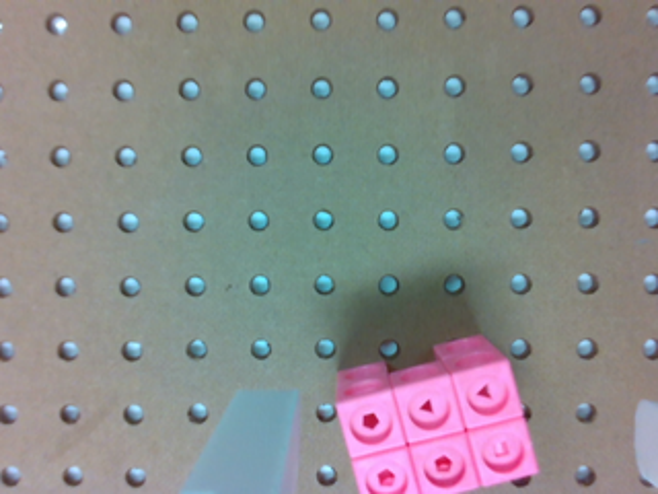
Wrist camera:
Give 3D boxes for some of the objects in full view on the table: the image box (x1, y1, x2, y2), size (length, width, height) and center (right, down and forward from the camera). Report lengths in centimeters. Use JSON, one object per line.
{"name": "pink block", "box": [337, 362, 405, 459], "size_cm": [2.1, 1.9, 4.1], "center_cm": [1.4, 5.6, 22.7]}
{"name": "pink block", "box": [434, 336, 522, 428], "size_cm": [2.2, 2.0, 4.0], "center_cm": [5.2, 4.6, 22.6]}

